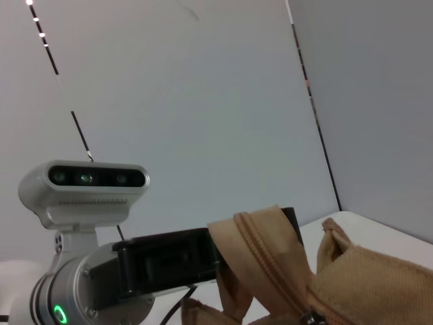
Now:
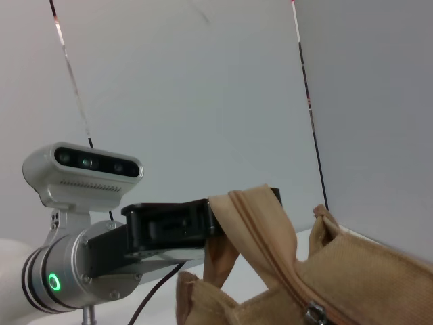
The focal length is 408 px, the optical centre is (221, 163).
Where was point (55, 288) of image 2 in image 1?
[62, 320]
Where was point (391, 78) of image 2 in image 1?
[394, 58]
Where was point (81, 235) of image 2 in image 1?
[82, 264]
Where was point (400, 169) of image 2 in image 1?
[411, 151]
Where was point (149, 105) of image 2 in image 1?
[148, 107]
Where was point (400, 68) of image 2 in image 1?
[402, 47]
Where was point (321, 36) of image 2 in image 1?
[318, 20]
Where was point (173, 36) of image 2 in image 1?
[166, 35]
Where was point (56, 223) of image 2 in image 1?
[60, 246]
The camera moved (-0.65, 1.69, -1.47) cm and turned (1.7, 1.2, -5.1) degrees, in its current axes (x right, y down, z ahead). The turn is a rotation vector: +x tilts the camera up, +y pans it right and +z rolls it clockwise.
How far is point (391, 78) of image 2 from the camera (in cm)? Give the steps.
Same point in image 1: (394, 58)
Lens distortion: small
Without the rotation = (394, 58) rotated by (-1.7, -1.2, 5.1) degrees = (391, 87)
Parallax in y = 87 - 78 = 9 px, too small to triangulate
Estimated depth ~ 63.4 cm
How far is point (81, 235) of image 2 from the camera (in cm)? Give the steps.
Same point in image 1: (82, 264)
Lens distortion: small
Without the rotation = (82, 264) rotated by (-1.7, -1.2, 5.1) degrees = (62, 264)
Parallax in y = 264 - 235 = 29 px
Pixels from centre = 264 - 163 = 101 px
Depth = (focal length * move down - pixels from centre * move ahead) / parallax = (408 * 1.69 - 101 * (-1.47)) / 29 = (689.52 - (-148.47)) / 29 = 837.99 / 29 = 28.9 cm
